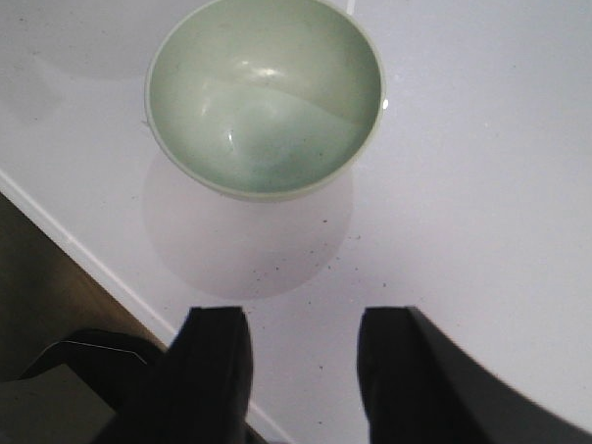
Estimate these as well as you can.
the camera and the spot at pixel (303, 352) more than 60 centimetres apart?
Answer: no
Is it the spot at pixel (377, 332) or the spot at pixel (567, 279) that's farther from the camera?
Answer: the spot at pixel (567, 279)
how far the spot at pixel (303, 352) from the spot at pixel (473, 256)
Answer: 12.1 centimetres
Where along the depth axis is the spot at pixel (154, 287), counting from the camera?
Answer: 29.4 centimetres
